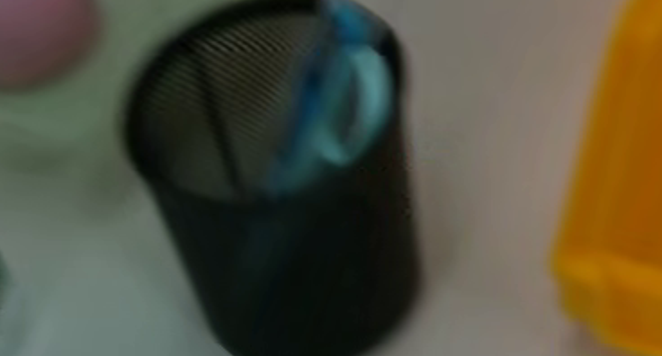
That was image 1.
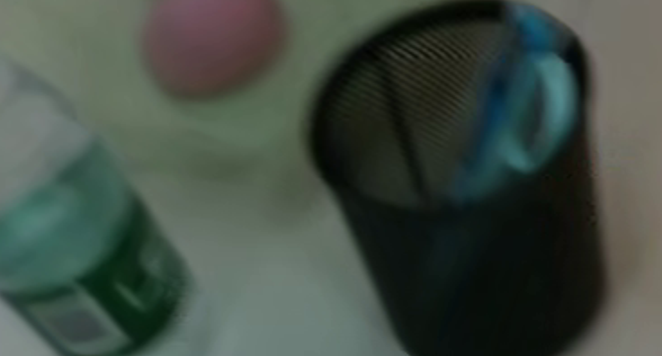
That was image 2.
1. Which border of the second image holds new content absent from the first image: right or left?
Left
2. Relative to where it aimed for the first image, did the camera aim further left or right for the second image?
Left
